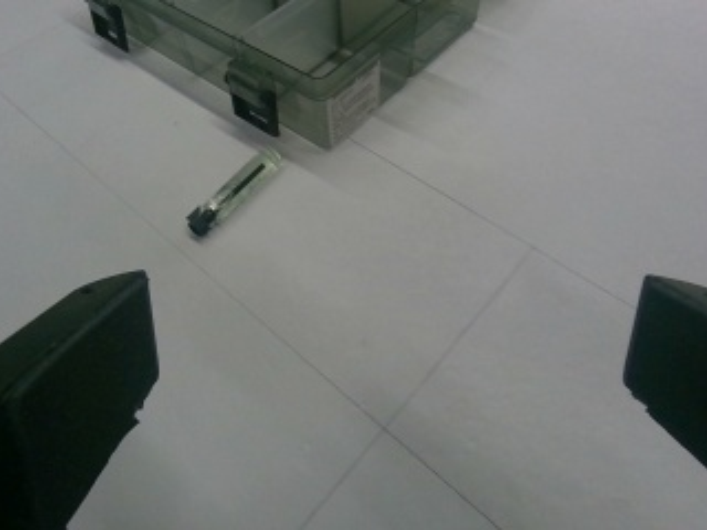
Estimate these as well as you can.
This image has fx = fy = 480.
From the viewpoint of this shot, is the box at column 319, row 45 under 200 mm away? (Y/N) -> N.
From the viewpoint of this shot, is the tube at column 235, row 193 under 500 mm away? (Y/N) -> Y.
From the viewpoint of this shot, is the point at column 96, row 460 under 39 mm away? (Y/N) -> N.
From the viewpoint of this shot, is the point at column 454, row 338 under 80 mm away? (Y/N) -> N.
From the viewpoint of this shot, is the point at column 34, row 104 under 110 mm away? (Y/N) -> N.
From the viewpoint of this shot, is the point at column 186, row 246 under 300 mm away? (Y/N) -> Y.
